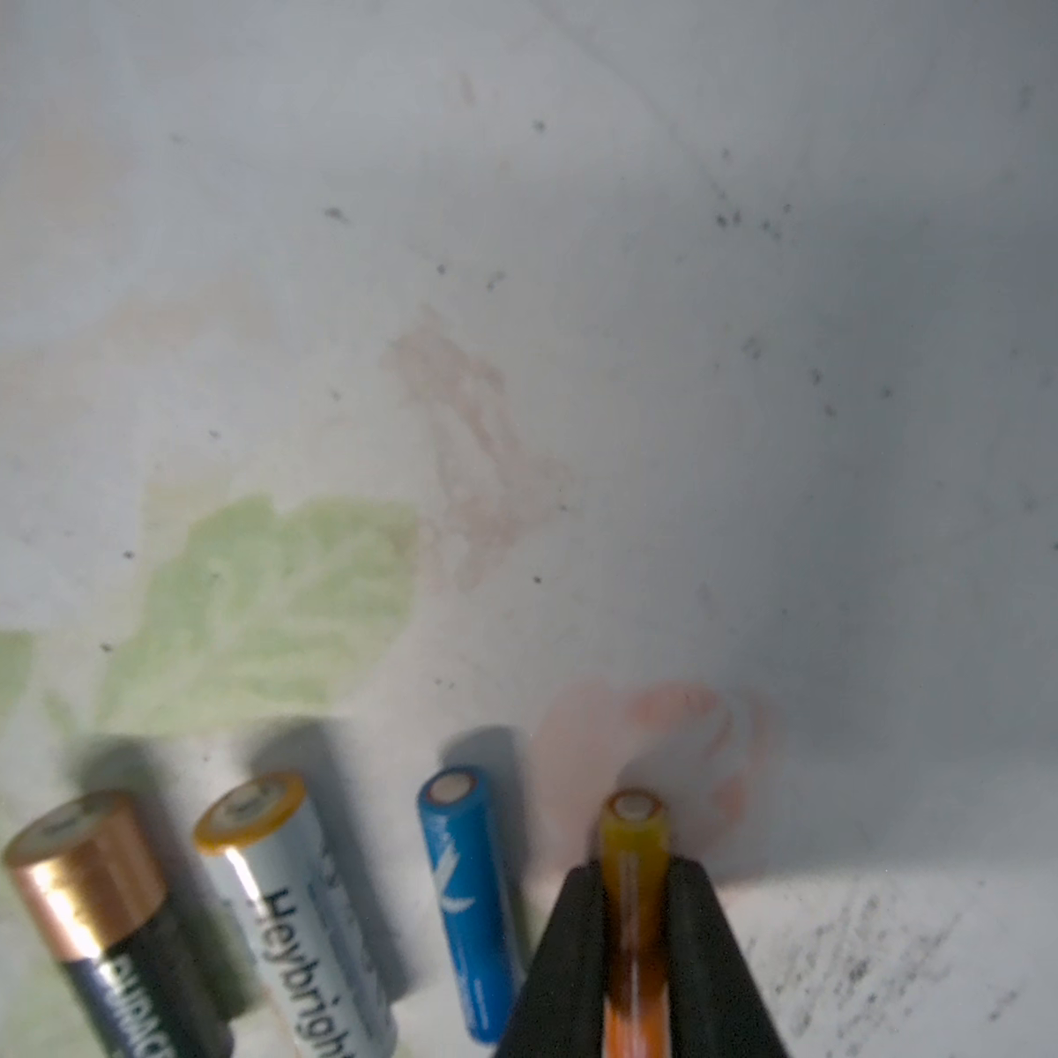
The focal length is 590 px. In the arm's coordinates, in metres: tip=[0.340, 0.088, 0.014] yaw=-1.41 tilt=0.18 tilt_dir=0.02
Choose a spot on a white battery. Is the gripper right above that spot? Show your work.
White battery: at (263, 850)
Spot straight below the gripper: (619, 881)
Offset right in the image: about -0.048 m
Offset up in the image: about 0.015 m
Image right, in the arm's axes = (cos(yaw), sin(yaw)) = (cos(-1.41), sin(-1.41)) = (0.160, -0.987)
Image up, in the arm's axes = (-sin(yaw), cos(yaw)) = (0.987, 0.160)
Move = offset right * image right + offset up * image up = -0.048 * (0.160, -0.987) + 0.015 * (0.987, 0.160) = (0.007, 0.050) m
Goal = tip + move = (0.340, 0.088) + (0.007, 0.050) = (0.347, 0.138) m
Distance to move = sqrt(0.007^2 + 0.050^2) = 0.050 m
Lined up (within 0.02 m)? 0.050 >= 0.02, so no
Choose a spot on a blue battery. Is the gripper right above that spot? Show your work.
Blue battery: at (457, 817)
Spot straight below the gripper: (619, 881)
Offset right in the image: about -0.024 m
Offset up in the image: about 0.017 m
Image right, in the arm's axes = (cos(yaw), sin(yaw)) = (cos(-1.41), sin(-1.41)) = (0.160, -0.987)
Image up, in the arm's axes = (-sin(yaw), cos(yaw)) = (0.987, 0.160)
Move = offset right * image right + offset up * image up = -0.024 * (0.160, -0.987) + 0.017 * (0.987, 0.160) = (0.013, 0.026) m
Goal = tip + move = (0.340, 0.088) + (0.013, 0.026) = (0.353, 0.114) m
Distance to move = sqrt(0.013^2 + 0.026^2) = 0.029 m
Lined up (within 0.02 m)? 0.029 >= 0.02, so no
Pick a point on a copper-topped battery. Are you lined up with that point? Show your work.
Copper-topped battery: at (80, 865)
Spot straight below the gripper: (619, 881)
Offset right in the image: about -0.074 m
Offset up in the image: about 0.012 m
Image right, in the arm's axes = (cos(yaw), sin(yaw)) = (cos(-1.41), sin(-1.41)) = (0.160, -0.987)
Image up, in the arm's axes = (-sin(yaw), cos(yaw)) = (0.987, 0.160)
Move = offset right * image right + offset up * image up = -0.074 * (0.160, -0.987) + 0.012 * (0.987, 0.160) = (0.000, 0.075) m
Goal = tip + move = (0.340, 0.088) + (0.000, 0.075) = (0.340, 0.163) m
Distance to move = sqrt(0.000^2 + 0.075^2) = 0.075 m
Lined up (within 0.02 m)? 0.075 >= 0.02, so no
